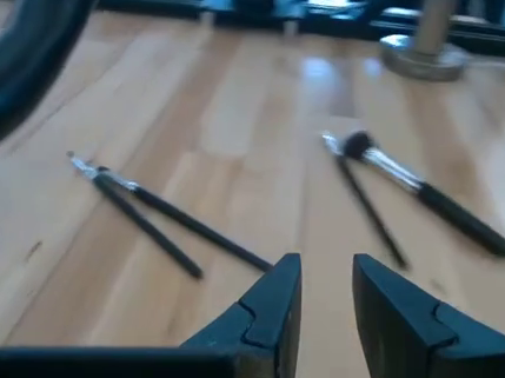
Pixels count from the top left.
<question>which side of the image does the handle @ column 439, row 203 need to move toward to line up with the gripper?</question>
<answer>left</answer>
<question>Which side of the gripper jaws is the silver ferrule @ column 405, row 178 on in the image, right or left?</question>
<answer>right</answer>
